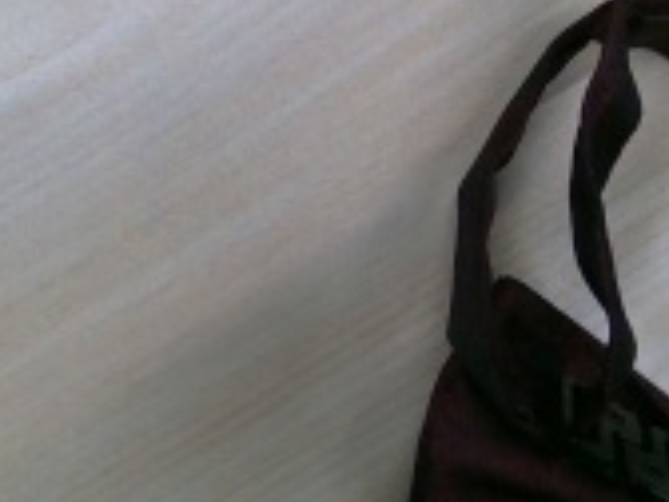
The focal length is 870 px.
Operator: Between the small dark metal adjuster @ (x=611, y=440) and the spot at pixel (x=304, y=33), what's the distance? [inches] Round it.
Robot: Estimated: 3 in.
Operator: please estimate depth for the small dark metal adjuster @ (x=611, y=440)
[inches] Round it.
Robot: 5 in.
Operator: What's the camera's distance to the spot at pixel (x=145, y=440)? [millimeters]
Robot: Its depth is about 150 mm.
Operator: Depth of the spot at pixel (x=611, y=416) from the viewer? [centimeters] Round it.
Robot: I'd estimate 14 cm.
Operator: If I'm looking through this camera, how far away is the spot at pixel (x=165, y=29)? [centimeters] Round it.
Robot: Around 15 cm.
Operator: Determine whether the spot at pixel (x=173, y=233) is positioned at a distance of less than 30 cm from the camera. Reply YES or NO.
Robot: YES
